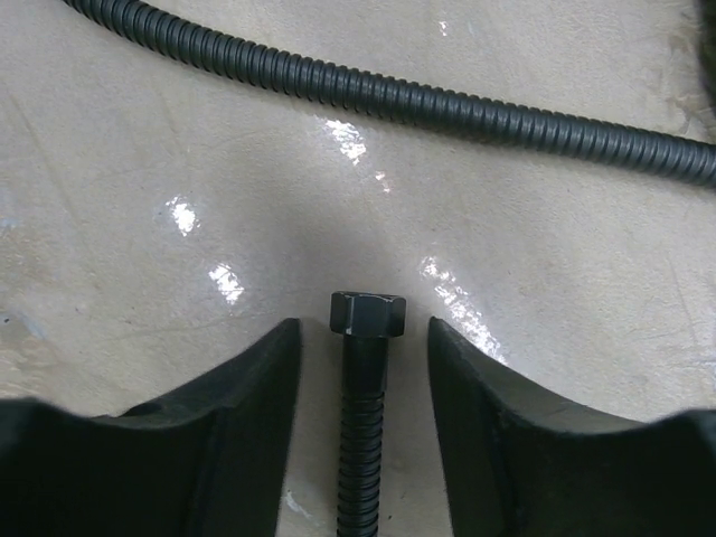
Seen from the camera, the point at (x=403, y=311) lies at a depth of 6 in.
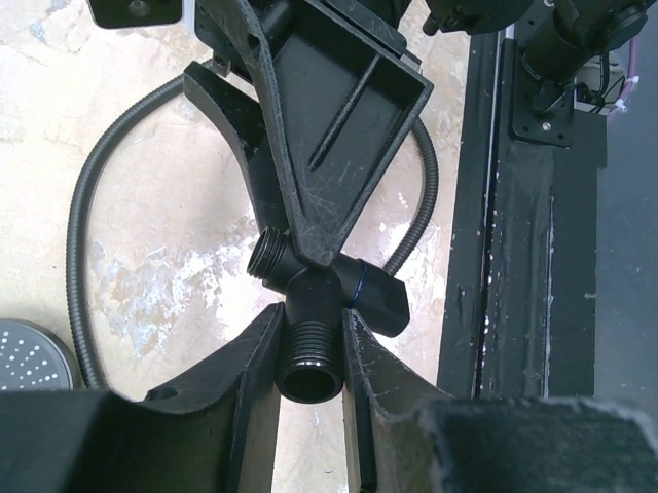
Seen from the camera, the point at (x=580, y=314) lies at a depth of 15 in.
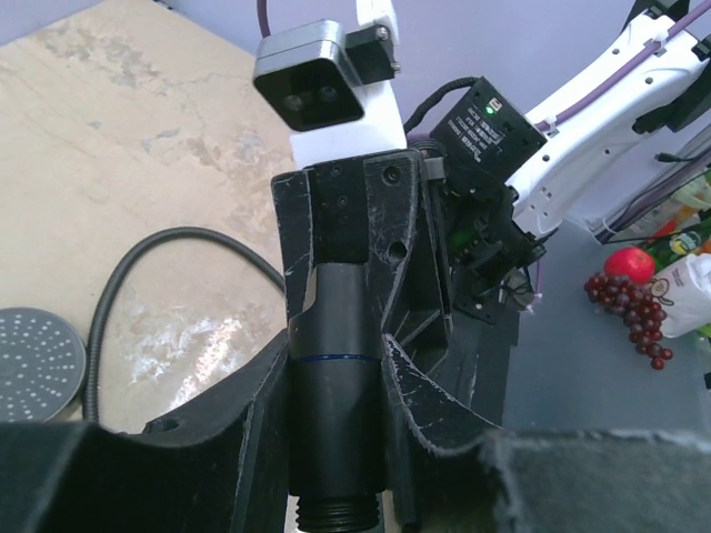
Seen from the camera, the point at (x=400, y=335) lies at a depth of 8 in.
